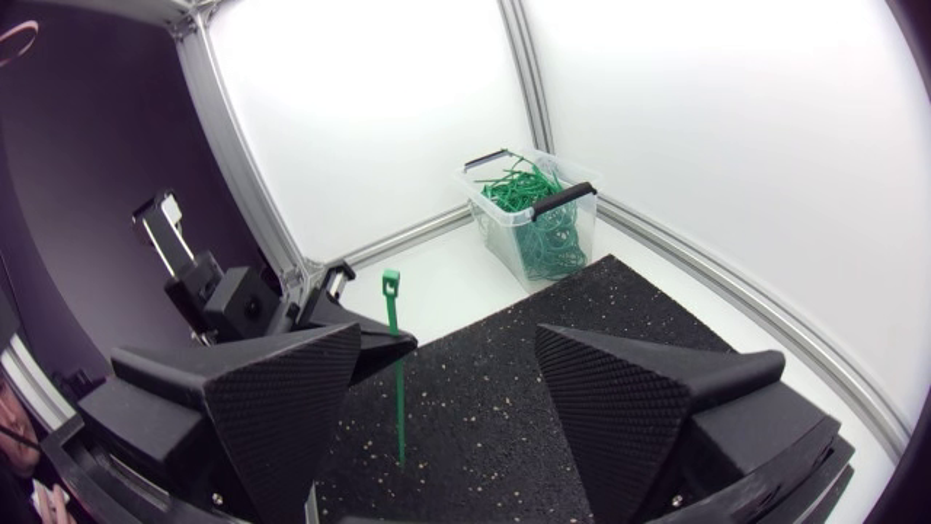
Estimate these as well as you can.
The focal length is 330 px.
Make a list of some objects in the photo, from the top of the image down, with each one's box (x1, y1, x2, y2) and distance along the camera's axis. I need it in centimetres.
- clear plastic bin: [454, 148, 601, 293], 51.5 cm
- black speckled mat: [317, 256, 733, 523], 34.7 cm

